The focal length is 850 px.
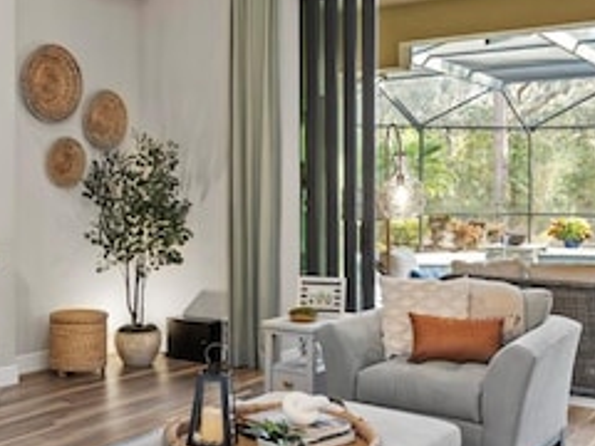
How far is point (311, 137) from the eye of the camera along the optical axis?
578 centimetres

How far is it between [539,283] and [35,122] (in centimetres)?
329

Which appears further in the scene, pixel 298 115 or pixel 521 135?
pixel 521 135

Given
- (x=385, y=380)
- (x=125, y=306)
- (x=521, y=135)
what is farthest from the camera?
(x=521, y=135)

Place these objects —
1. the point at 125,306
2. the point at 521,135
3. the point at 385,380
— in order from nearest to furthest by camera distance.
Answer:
1. the point at 385,380
2. the point at 125,306
3. the point at 521,135

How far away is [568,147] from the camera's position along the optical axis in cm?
1247

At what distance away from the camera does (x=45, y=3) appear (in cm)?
551

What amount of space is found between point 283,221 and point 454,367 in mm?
2105

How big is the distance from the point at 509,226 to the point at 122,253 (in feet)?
27.0

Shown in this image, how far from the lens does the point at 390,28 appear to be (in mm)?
8284

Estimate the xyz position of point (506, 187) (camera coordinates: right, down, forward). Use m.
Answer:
(3.01, -0.55, 12.81)

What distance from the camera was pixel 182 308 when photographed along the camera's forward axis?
6161mm

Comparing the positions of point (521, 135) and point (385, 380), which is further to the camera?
point (521, 135)

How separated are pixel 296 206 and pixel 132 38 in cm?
182

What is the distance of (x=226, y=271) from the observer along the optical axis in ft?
19.5

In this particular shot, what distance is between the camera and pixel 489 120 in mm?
12944

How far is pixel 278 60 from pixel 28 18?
5.51 feet

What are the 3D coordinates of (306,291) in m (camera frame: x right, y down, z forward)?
(0.04, 0.41, 5.30)

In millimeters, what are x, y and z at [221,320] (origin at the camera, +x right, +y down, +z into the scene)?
(-533, 665, 5867)

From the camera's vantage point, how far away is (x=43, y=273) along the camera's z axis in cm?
557

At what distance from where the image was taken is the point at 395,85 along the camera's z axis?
40.3 ft

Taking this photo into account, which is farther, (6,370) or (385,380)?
(6,370)

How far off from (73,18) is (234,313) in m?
2.32
